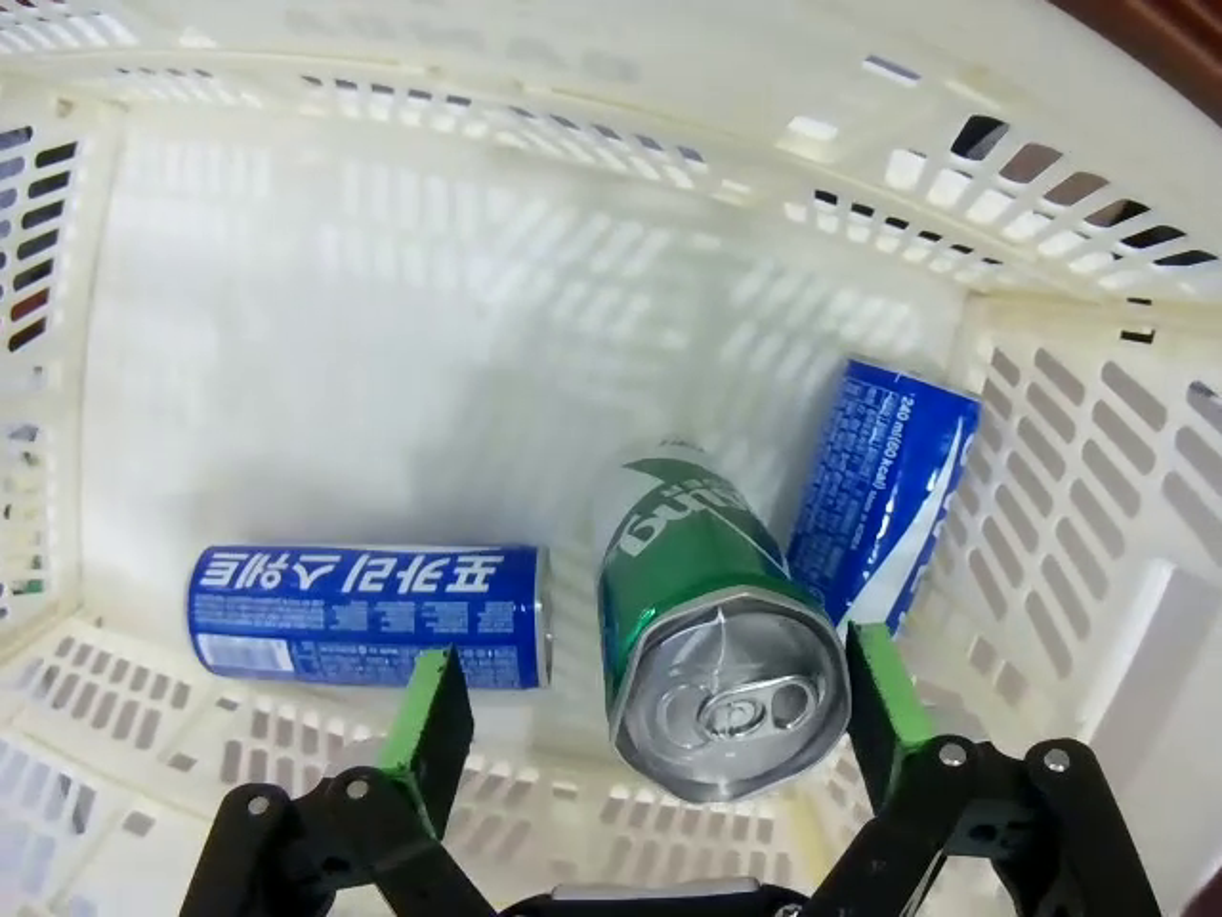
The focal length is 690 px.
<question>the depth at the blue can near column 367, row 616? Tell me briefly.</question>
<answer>Around 21.6 cm.</answer>
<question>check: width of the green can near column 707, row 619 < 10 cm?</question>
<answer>Yes.</answer>
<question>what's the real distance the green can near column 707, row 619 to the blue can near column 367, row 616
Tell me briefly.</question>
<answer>About 13.5 cm apart.</answer>
